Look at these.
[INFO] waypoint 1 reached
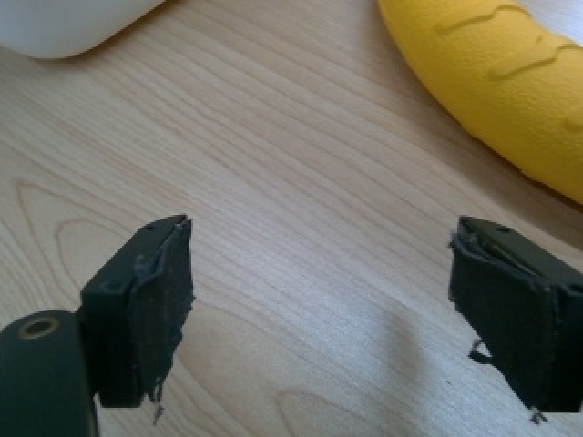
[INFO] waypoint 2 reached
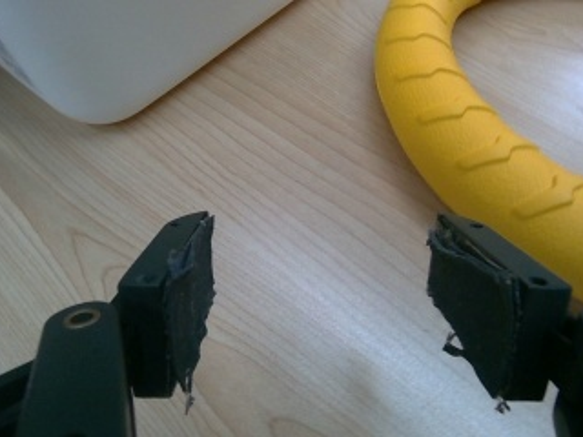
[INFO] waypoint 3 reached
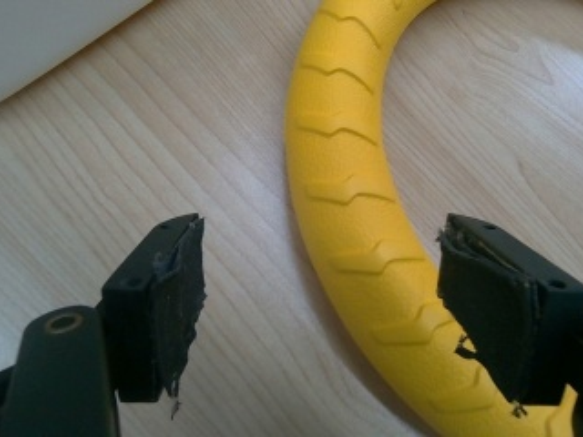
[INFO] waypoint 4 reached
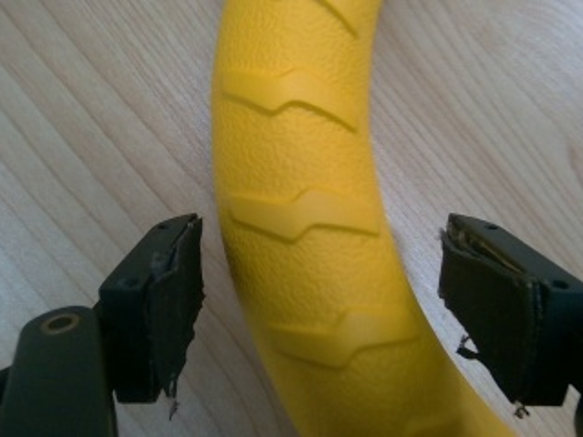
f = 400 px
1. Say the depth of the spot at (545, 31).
13.1cm.
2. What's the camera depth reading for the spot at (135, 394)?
6.8cm.
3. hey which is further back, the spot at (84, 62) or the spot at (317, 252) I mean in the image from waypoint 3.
The spot at (84, 62).
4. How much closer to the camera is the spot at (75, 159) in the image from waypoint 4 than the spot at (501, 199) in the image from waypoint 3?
6.9cm.
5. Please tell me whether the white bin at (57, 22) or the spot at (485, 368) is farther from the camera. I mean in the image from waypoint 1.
The white bin at (57, 22).
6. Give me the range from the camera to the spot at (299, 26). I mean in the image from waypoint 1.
19.7cm.
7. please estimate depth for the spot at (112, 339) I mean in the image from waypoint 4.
6.6cm.
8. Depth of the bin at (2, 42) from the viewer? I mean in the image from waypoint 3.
16.0cm.
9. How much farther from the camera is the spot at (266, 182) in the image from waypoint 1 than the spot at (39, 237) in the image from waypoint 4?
3.7cm.
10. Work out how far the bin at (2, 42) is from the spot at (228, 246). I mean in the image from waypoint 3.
12.5cm.
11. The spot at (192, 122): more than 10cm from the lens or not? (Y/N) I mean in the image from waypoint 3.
Y.
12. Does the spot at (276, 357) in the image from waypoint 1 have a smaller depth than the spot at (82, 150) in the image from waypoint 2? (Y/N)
Y.
